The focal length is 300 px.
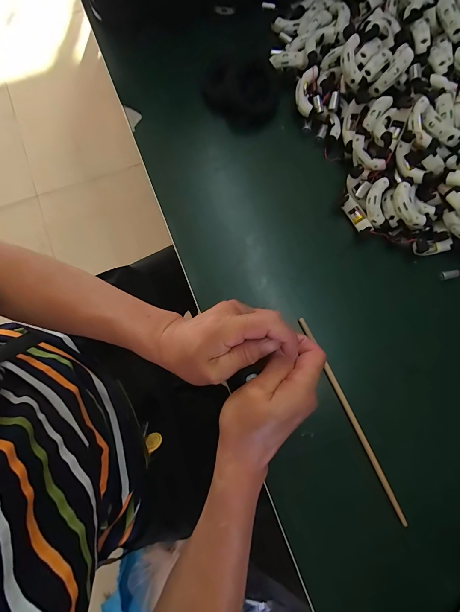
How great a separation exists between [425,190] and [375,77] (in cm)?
15.2

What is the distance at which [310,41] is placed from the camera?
367 millimetres

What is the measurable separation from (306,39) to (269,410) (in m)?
0.444

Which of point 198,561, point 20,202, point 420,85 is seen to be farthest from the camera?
point 20,202

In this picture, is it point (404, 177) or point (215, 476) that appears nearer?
point (215, 476)

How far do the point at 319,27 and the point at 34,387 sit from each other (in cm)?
55.5

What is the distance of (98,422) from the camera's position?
394 millimetres

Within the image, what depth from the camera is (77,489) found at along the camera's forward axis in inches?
11.69

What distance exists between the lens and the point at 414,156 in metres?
0.342

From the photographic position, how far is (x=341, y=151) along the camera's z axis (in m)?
0.380

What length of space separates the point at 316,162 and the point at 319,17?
18.3 cm

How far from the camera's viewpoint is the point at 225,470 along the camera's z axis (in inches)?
10.12

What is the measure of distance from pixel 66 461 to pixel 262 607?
57.2 centimetres

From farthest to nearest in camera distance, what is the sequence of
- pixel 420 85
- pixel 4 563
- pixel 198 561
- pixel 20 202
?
1. pixel 20 202
2. pixel 420 85
3. pixel 198 561
4. pixel 4 563

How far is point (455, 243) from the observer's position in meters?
0.352

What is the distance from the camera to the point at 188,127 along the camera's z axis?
41.2 centimetres

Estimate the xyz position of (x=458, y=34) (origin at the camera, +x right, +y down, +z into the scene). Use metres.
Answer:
(0.272, -0.324, 0.359)

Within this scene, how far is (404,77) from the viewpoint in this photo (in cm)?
35.6

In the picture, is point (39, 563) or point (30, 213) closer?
point (39, 563)

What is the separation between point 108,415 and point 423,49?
618 mm

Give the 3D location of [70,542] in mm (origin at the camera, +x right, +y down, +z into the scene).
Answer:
(-136, 202, 257)

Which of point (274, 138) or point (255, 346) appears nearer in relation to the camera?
point (255, 346)

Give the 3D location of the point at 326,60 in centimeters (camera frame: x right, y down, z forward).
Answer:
(12.0, -30.7, 37.6)
